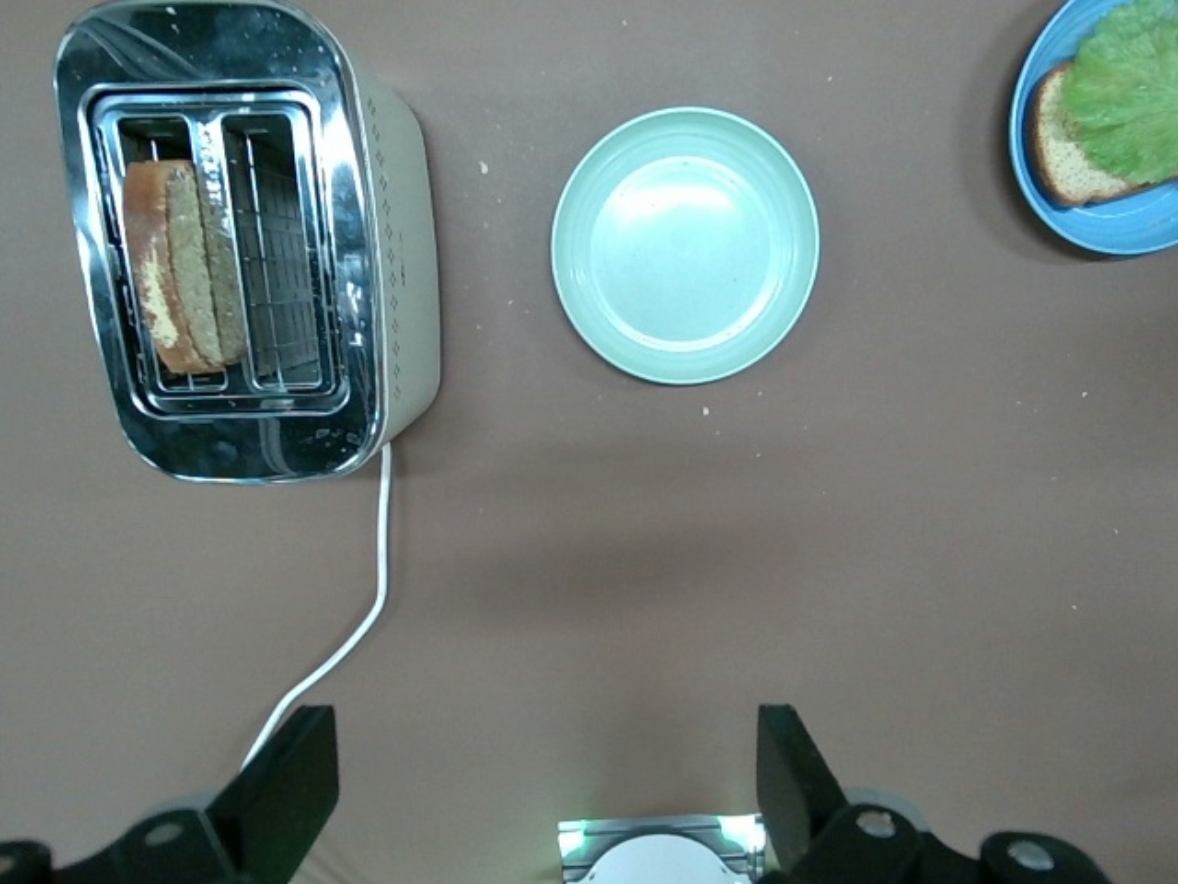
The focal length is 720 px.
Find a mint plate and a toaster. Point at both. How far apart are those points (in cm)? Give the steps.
Mint plate: at (685, 245), depth ≈ 54.1 cm
Toaster: at (242, 242), depth ≈ 38.0 cm
Difference across the image ≈ 26.2 cm
Depth difference = 54.1 - 38.0 = 16.1 cm
Straight-line distance = √(difference across the image² + depth difference²) = √(26.2² + 16.1²) = 30.8 cm
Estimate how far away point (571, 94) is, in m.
0.521
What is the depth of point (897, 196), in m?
0.542
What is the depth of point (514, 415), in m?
0.576
